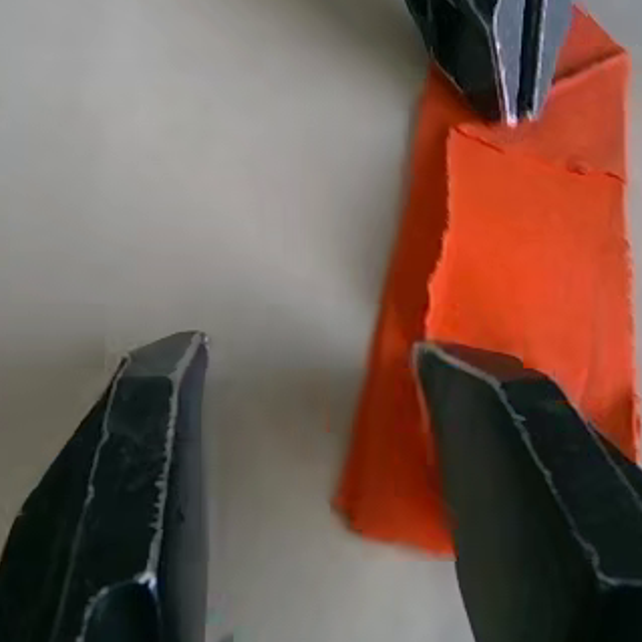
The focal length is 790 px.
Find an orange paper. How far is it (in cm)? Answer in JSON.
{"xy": [510, 262], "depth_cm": 13.2}
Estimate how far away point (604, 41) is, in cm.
15.9
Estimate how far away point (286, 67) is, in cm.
15.5
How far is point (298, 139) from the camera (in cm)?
14.7
